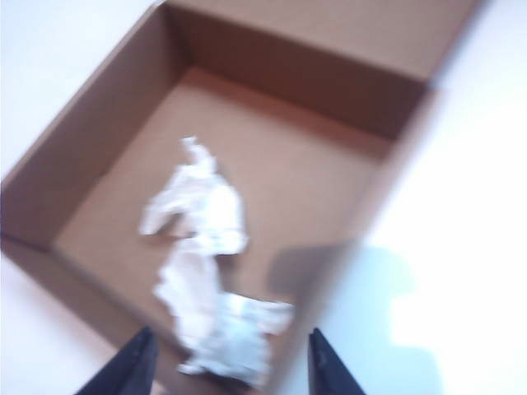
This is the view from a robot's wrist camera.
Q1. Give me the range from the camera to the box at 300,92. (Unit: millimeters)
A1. About 254 mm from the camera.

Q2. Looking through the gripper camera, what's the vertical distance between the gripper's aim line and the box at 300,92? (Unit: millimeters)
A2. Nudge it 9 mm up.

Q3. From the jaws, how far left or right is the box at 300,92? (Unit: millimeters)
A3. Something like 27 mm to the right.

